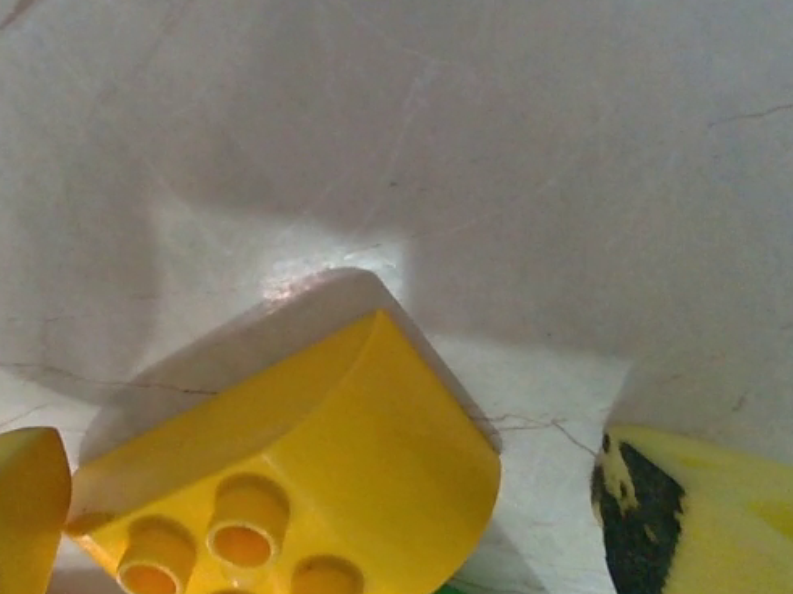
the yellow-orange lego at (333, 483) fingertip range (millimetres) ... 13
